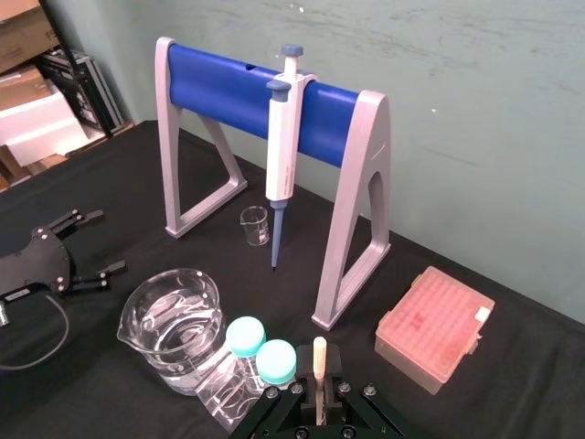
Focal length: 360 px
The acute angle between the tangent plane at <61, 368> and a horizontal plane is 0 degrees.
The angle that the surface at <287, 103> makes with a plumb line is 12 degrees.
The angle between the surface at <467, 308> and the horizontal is 4 degrees.
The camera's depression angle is 45 degrees.
